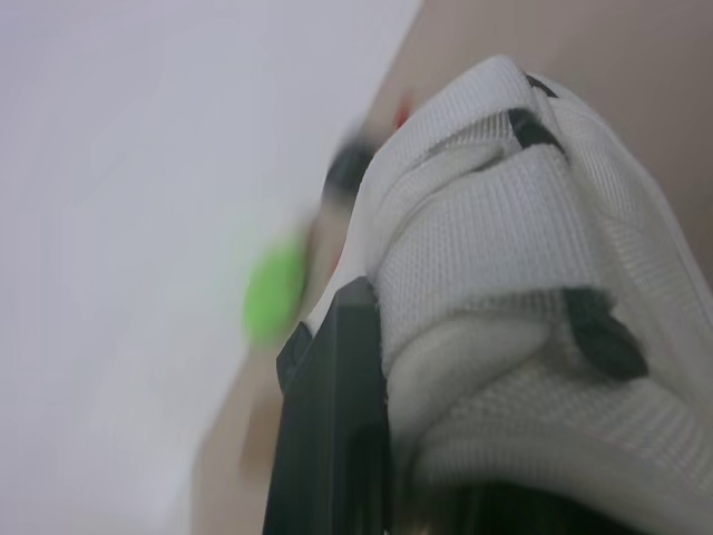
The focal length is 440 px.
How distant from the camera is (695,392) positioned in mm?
76

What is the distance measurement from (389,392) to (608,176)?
0.056 metres

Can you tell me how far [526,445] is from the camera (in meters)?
0.064

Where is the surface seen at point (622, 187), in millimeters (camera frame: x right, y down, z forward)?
(49, -14, 80)

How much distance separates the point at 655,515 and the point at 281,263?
1.198 ft

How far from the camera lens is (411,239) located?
0.073 meters

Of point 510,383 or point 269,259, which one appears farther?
point 269,259

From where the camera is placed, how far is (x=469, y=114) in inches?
3.20

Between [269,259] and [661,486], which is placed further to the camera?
[269,259]

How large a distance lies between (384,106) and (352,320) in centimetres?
37.2

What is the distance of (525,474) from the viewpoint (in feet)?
0.203

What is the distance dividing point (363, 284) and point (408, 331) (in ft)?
0.041

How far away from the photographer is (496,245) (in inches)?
2.50

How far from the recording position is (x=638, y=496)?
0.202 feet

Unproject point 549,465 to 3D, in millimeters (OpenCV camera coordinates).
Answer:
(28, 29, 63)

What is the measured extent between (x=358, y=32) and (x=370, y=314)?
0.398 meters

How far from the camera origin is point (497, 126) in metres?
0.077

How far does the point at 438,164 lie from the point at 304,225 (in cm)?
35.0

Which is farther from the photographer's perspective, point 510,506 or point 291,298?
point 291,298

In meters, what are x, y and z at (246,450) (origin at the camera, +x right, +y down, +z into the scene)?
(-0.092, 0.155, 0.366)

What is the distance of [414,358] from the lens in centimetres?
6.3
